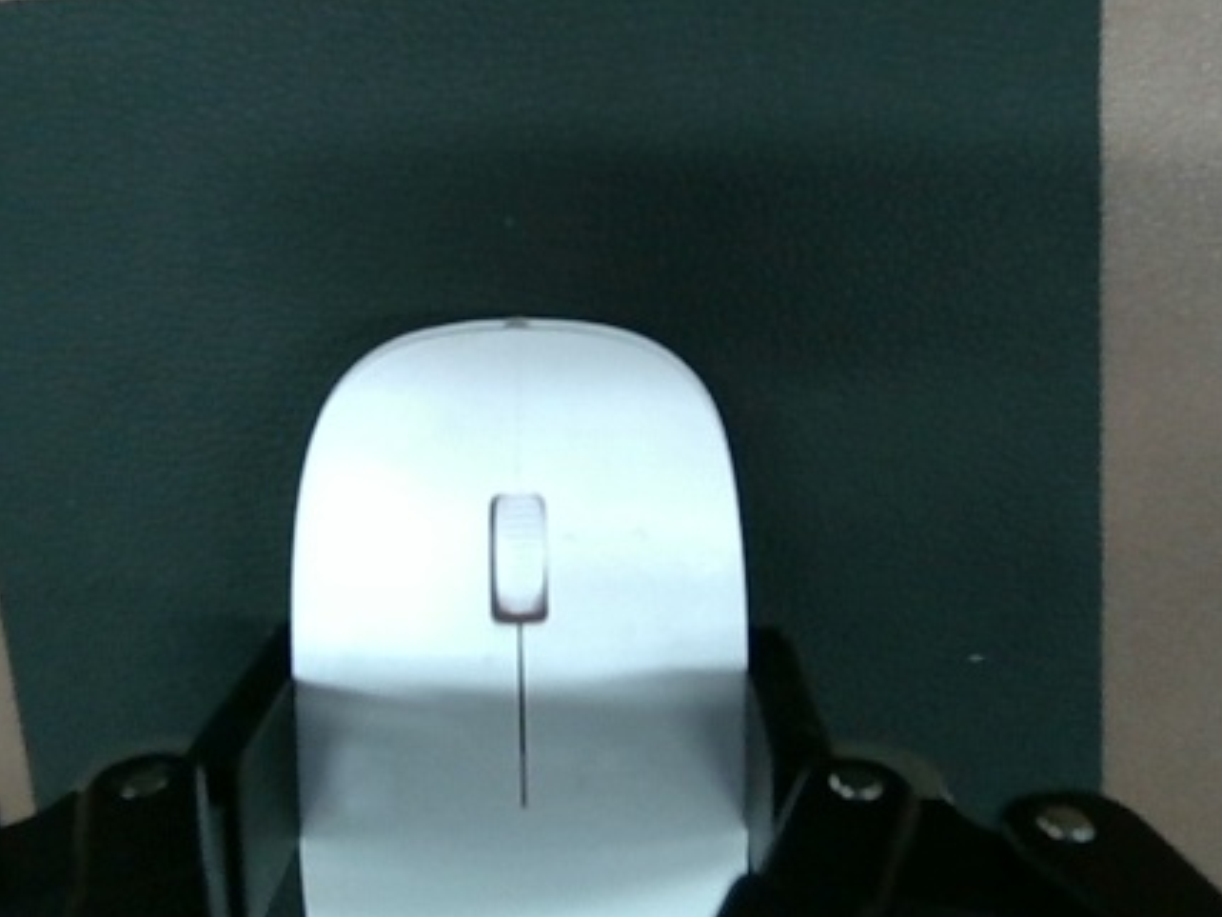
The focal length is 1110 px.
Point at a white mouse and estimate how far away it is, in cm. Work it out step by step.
Position in the image: (523, 618)
Edge pixels: (295, 648), (746, 648)
Size in pixels = 746 - 295 = 451 px
Real size ~ 5.9 cm
Distance = focal length * real size / size in pixels = 1110 * 5.9 / 451 = 14.5 cm
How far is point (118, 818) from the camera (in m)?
0.109
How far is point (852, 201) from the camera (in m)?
0.158
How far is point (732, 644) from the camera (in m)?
0.145
